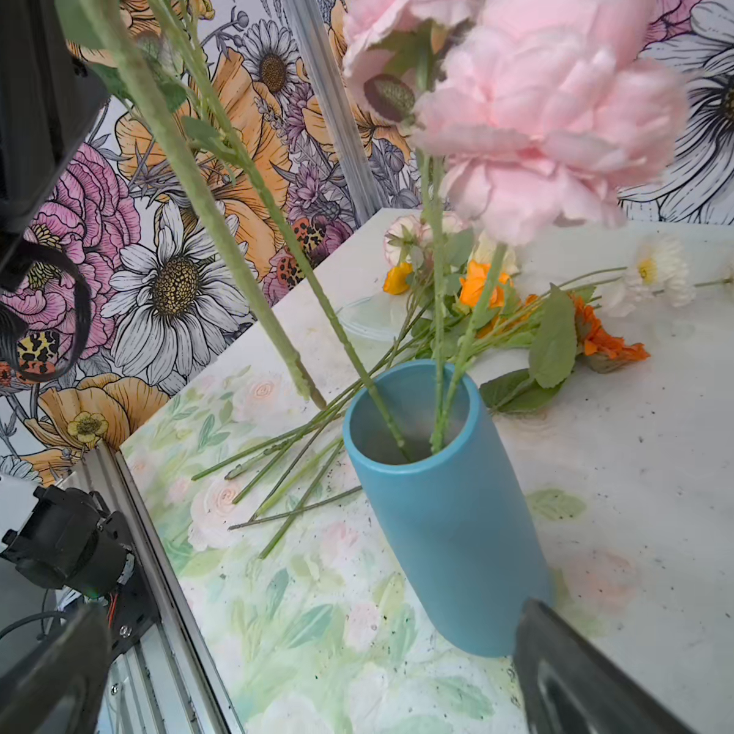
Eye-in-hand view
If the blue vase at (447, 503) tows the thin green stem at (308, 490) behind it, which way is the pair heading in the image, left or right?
Right
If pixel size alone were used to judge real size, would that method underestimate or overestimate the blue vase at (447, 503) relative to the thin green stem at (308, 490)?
Overestimate
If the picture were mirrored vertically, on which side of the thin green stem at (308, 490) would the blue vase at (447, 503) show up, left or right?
Right
